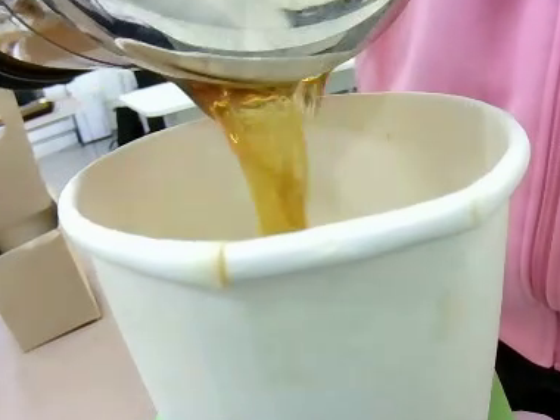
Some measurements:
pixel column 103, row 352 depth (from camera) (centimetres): 41.3
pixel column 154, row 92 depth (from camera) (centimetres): 189.6
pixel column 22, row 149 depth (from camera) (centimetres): 47.5
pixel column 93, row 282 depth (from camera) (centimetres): 53.7
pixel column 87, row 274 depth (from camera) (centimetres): 55.1
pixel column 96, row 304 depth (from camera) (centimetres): 46.8
